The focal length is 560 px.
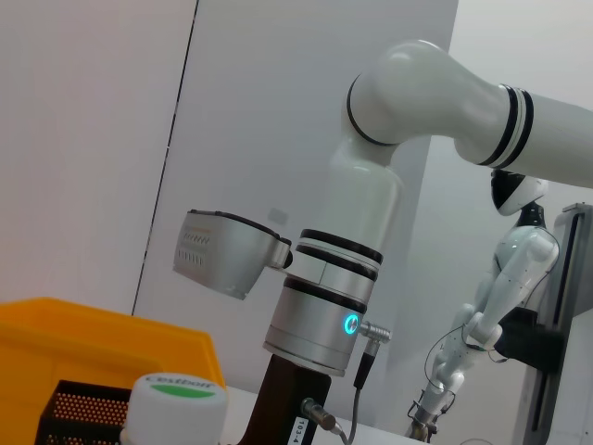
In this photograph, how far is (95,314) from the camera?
571mm

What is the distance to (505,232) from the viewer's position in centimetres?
224.2

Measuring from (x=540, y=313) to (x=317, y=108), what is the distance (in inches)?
54.38

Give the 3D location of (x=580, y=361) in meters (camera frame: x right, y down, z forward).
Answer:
(0.893, 0.420, 1.756)

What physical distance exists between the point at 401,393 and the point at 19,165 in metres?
2.00

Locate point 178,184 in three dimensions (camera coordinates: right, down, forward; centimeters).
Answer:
(-17.2, -6.3, 86.9)

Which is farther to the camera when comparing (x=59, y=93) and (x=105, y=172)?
(x=105, y=172)

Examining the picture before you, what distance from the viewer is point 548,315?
1.86 metres

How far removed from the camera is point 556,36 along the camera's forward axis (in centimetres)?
215.6

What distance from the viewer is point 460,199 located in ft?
7.41

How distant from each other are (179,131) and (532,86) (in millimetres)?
1754

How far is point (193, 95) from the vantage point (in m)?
0.87

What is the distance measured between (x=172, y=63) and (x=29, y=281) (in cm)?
38.3

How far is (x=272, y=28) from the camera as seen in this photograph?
2.809ft

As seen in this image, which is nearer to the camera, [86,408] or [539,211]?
[86,408]

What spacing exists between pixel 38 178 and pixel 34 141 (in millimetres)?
40

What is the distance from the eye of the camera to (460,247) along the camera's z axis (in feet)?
7.40

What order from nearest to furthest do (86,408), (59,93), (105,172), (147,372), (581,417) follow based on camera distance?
1. (86,408)
2. (147,372)
3. (59,93)
4. (105,172)
5. (581,417)

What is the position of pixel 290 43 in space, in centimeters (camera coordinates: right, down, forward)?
(0.0, -27.4, 85.2)

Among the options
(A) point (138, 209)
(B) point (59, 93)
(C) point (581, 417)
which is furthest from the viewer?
(C) point (581, 417)

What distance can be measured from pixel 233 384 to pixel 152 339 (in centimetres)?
30.8

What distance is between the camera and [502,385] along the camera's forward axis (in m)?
2.34

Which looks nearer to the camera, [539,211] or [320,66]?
[320,66]
